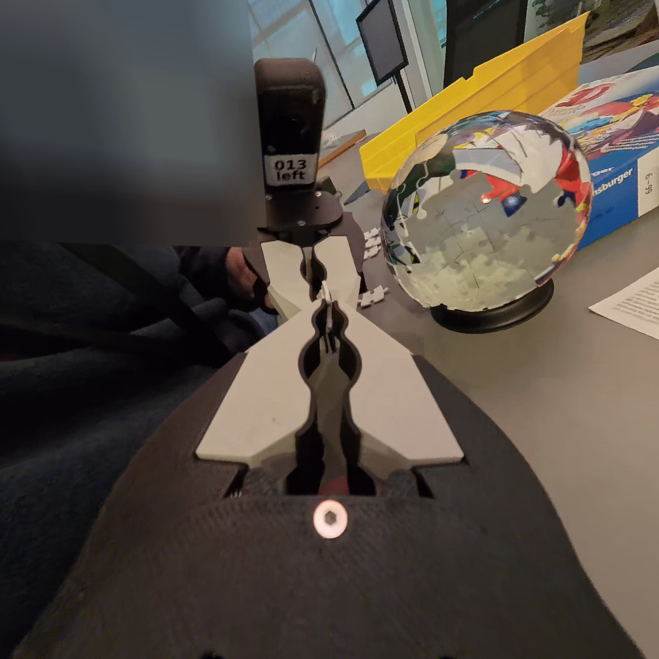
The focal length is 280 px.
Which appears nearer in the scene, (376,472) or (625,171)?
(376,472)

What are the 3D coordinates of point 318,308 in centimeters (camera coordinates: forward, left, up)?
(12.2, 0.5, 0.9)

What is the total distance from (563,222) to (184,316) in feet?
0.816

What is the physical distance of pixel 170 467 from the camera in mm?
61

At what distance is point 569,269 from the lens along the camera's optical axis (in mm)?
214

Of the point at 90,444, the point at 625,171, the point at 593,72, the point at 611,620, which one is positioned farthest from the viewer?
the point at 593,72

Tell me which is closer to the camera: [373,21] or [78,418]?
[78,418]

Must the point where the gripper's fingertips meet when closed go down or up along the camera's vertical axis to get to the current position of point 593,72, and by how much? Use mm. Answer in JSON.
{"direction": "up", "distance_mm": 443}

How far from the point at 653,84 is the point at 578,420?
1.053ft

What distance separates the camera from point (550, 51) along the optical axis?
1.239 feet

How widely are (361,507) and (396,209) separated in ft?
0.562

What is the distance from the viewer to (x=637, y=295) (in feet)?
0.569

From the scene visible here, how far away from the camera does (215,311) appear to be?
0.261 m

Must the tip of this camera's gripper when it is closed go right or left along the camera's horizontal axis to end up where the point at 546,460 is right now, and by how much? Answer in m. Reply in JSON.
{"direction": "right", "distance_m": 0.108}

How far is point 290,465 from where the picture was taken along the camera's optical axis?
0.234ft

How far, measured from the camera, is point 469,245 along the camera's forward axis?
0.156 metres

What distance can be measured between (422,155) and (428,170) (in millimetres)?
18

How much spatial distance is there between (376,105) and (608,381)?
5333 millimetres

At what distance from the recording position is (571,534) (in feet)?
0.382

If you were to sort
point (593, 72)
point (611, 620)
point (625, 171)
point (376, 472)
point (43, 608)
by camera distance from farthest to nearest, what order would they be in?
1. point (593, 72)
2. point (625, 171)
3. point (43, 608)
4. point (376, 472)
5. point (611, 620)

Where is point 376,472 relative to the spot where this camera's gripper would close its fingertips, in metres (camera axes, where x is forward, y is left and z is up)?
(-0.081, -0.012, -0.052)

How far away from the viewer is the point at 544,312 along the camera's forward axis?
0.649 ft

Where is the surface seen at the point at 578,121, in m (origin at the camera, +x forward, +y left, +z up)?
(0.270, -0.243, 0.203)

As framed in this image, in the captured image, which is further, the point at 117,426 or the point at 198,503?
the point at 117,426

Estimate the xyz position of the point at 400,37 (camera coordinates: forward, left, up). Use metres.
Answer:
(1.380, -0.354, 1.457)

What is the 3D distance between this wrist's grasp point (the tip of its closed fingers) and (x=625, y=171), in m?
0.231

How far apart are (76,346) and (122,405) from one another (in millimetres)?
46
